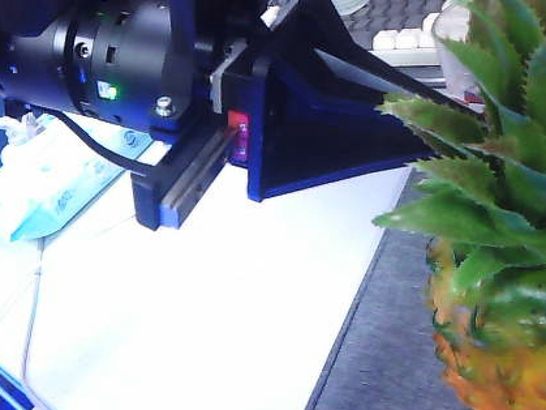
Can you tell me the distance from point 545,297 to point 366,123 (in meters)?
0.084

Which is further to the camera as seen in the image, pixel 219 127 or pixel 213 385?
pixel 213 385

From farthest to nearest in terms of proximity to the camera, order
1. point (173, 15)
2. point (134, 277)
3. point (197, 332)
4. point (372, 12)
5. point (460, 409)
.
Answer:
point (372, 12) > point (134, 277) > point (197, 332) > point (460, 409) > point (173, 15)

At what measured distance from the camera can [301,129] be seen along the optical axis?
0.753ft

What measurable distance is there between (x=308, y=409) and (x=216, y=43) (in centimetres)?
22.5

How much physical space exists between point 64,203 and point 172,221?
0.472 metres

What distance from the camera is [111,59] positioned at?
0.733 ft

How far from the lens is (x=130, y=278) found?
52.2 centimetres

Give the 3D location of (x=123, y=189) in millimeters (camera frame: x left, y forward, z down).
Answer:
(164, 640, -16)

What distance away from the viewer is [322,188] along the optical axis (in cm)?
51.5

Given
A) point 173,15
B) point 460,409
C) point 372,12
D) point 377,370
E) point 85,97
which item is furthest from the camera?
point 372,12

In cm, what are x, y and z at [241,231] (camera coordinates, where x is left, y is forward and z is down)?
(2.7, 51.3, 2.3)

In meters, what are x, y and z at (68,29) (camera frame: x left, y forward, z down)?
(0.079, 0.225, -0.068)

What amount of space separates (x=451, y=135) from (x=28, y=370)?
1.378 feet

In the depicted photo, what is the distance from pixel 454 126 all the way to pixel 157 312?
1.104ft

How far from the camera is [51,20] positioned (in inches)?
8.91

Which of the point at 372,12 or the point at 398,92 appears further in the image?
the point at 372,12

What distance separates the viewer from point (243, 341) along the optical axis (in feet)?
1.387

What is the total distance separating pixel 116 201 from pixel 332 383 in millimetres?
358

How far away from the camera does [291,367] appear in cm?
39.2

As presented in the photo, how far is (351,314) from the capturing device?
390 mm

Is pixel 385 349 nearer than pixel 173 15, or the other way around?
pixel 173 15

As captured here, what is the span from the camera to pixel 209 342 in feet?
1.421
